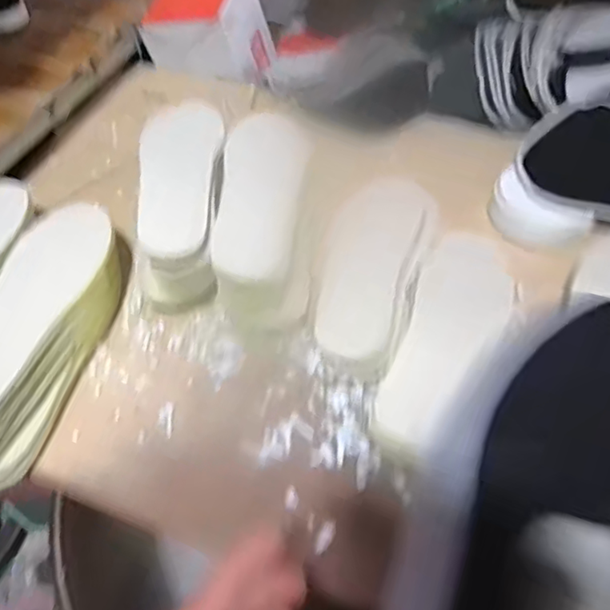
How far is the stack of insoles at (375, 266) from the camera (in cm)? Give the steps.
Edges: (401, 178), (342, 372)
Actual size ≈ 20.1 cm
Apparent size = √((401 − 342)² + (372 − 178)²) = 203 px
Focal length ≈ 600 px
Depth = focal length × actual size / apparent size = 600 × 20.1 / 203 = 59.4 cm
